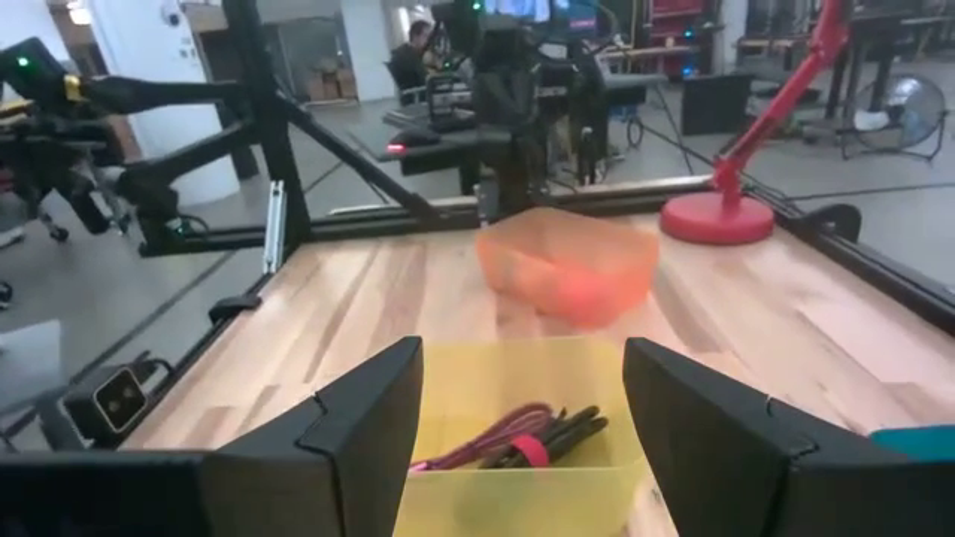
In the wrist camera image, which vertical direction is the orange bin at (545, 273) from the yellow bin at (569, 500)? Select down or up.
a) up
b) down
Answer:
a
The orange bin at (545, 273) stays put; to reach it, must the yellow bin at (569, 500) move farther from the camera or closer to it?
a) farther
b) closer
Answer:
a
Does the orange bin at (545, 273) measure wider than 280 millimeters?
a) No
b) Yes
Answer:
a
